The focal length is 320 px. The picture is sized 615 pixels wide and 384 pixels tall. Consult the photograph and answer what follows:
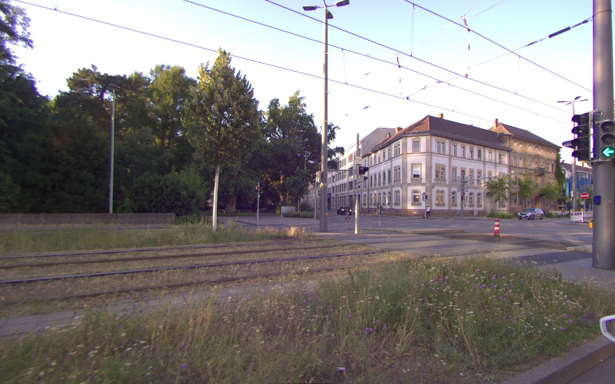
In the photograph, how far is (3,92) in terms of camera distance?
1985 centimetres

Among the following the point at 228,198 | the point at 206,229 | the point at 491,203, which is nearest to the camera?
the point at 206,229

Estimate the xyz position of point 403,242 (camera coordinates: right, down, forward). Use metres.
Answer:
(3.22, 1.60, 10.91)

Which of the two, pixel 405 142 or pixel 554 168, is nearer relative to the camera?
pixel 405 142

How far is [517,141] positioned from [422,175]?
98.9 feet

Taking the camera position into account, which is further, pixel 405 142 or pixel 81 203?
pixel 405 142

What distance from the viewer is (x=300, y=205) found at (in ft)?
139

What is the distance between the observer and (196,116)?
12418 millimetres

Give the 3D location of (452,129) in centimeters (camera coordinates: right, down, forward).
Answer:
(2405, -1045, 5316)

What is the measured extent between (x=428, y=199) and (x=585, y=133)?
4151 cm

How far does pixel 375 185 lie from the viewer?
202 feet

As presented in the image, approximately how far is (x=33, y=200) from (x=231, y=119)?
16.7m

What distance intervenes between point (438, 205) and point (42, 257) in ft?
160

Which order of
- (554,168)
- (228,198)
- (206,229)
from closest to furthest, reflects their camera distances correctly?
(206,229), (228,198), (554,168)

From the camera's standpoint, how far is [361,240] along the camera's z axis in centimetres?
1124

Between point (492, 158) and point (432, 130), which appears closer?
point (432, 130)

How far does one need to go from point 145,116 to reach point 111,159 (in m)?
23.3

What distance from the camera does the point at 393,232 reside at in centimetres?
1485

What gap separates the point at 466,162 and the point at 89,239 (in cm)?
5479

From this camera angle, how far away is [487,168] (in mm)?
56526

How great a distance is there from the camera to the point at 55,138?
20.0 meters

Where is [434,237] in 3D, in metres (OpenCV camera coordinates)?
(5.18, 1.73, 13.08)

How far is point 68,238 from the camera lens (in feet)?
32.5
